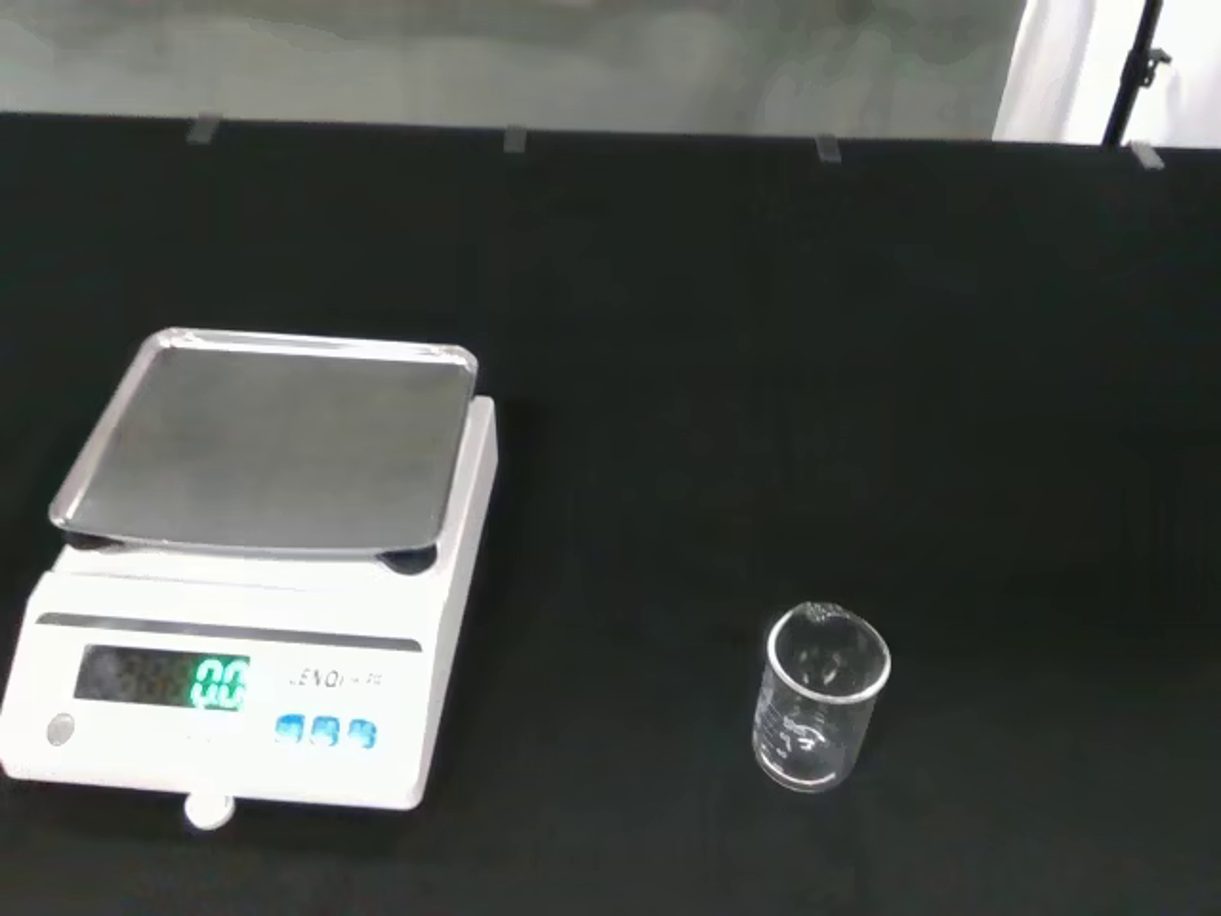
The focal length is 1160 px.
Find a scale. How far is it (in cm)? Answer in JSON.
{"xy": [243, 621], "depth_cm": 53.3}
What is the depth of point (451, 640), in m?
0.568
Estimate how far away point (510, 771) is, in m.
0.544
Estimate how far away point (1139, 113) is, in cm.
108.2
